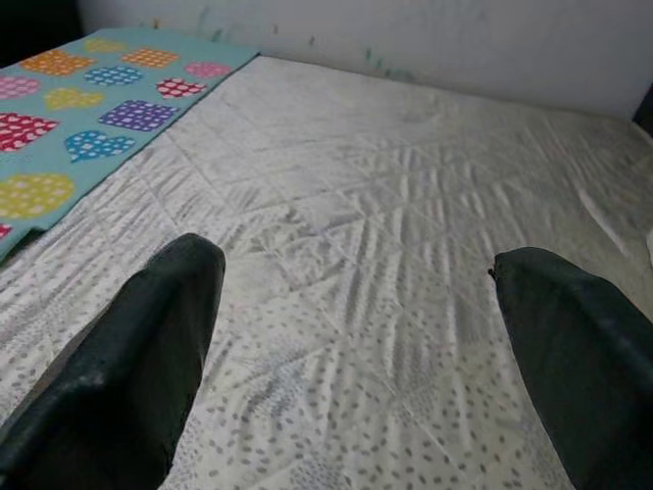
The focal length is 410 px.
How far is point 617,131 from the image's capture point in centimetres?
119.0

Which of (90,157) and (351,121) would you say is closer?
(90,157)

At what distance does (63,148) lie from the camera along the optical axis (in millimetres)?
781

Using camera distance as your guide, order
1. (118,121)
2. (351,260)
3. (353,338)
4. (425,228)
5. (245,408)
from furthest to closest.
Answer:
(118,121), (425,228), (351,260), (353,338), (245,408)

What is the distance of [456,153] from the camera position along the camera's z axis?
0.96 metres

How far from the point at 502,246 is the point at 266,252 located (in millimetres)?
401

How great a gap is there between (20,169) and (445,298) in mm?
735

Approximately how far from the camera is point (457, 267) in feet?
2.12

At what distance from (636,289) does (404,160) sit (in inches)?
18.85

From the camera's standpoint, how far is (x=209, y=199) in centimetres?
71.1

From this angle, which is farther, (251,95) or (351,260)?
(251,95)

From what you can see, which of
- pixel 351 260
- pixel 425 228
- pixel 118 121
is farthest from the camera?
pixel 118 121

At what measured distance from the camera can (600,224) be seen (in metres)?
0.81

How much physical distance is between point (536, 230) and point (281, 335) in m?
0.53

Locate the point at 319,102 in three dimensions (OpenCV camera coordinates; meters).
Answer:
(-0.013, -0.377, 1.100)

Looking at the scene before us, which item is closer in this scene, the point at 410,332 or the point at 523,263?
the point at 523,263

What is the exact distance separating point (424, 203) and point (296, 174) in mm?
252

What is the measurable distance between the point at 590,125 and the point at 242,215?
43.03 inches

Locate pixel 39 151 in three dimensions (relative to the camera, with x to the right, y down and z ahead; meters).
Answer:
(-0.526, -0.172, 0.763)

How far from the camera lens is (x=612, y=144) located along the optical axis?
3.666 feet

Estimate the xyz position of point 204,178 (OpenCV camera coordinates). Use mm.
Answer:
(-221, -121, 759)

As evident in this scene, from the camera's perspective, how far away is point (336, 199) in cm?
75.1

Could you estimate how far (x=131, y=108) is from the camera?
0.94m
